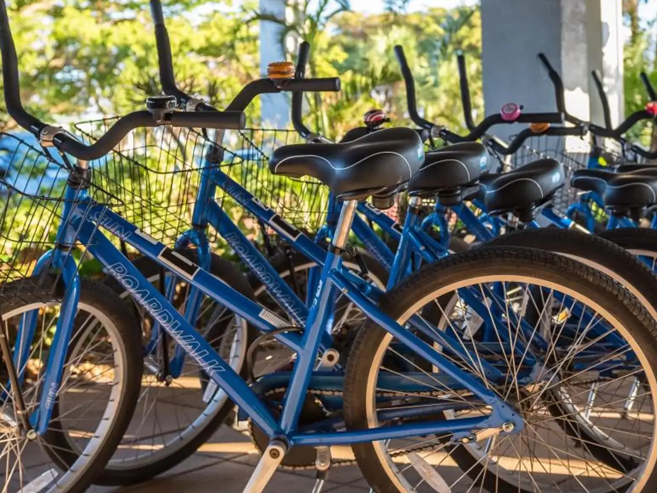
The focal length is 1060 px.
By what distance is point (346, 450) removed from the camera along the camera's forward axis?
335 centimetres

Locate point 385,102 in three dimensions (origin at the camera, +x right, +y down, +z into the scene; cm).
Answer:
(45, -114, 831)

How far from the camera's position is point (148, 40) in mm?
20155

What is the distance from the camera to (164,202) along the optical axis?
8.89 ft

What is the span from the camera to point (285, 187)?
3.10 metres

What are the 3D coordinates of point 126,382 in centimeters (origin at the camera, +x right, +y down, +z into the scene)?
(-50, 33, 263)

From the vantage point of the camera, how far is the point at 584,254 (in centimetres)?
231

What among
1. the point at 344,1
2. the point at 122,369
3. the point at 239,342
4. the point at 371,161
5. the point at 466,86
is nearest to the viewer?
the point at 371,161

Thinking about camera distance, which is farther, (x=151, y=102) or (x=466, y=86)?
(x=466, y=86)

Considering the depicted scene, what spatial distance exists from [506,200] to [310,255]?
0.53 meters

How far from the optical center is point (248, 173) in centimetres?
297

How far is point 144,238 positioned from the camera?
2483 mm

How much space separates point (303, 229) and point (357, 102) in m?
8.43

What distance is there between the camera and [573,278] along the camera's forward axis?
216cm

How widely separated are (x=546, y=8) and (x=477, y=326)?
168 inches

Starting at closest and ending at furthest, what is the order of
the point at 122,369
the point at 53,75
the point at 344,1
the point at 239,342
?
1. the point at 122,369
2. the point at 239,342
3. the point at 344,1
4. the point at 53,75

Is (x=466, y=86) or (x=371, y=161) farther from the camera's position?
(x=466, y=86)

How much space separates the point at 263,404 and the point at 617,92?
954cm

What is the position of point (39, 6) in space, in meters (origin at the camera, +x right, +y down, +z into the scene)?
(-5.50, -4.57, 20.00)

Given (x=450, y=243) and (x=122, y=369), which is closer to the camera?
(x=122, y=369)

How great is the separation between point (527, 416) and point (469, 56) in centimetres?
2396

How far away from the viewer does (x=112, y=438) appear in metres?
2.63

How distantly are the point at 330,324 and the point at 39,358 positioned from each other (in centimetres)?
230
